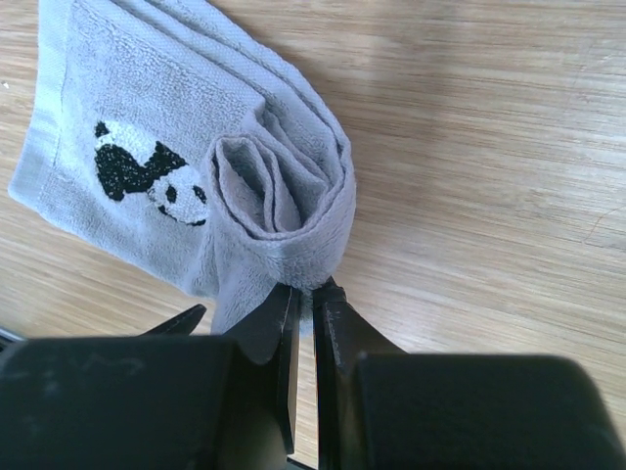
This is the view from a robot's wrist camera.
- The grey towel at pixel (147,137) is how far from the camera?
- ~174 mm.
- Looking at this photo, what's the depth of the spot at pixel (584,280)?
- ~144 mm.
- From where this photo was taken, how far away is the spot at pixel (572,52)?
- ~113 mm.
- Which is farther from the spot the photo was taken from, the spot at pixel (417,296) or the spot at pixel (58,317)?
- The spot at pixel (58,317).
- Say the depth of the spot at pixel (415,24).
- ~125 mm.
